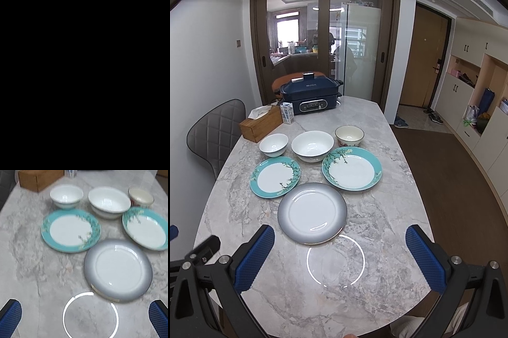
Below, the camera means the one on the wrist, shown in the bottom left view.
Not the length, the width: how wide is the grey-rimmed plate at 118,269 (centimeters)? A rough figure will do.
22 cm
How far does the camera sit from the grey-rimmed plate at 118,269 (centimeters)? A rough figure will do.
47 cm
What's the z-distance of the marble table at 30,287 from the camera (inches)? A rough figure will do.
17 in
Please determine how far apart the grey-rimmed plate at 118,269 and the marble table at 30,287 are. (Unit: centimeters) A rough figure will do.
27 cm
